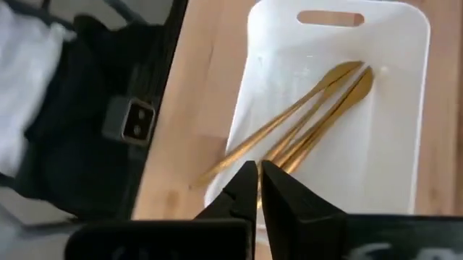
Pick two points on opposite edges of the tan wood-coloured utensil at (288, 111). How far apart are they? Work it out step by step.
Physical size ≈ 22.1 cm
Opposite edges: (190, 186), (354, 61)
Size in pixels = √((354 − 190)² + (186 − 61)²) = 206 px
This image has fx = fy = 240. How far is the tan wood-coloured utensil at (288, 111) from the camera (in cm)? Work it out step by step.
Depth = focal length × physical size / size in pixels = 240 × 22.1 / 206 = 25.7 cm
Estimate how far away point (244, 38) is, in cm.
28.4
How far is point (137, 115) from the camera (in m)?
0.250
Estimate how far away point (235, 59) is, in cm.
28.1
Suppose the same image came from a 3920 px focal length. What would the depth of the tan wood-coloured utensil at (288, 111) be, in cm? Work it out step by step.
Depth = focal length × physical size / size in pixels = 3920 × 22.1 / 206 = 420.5 cm
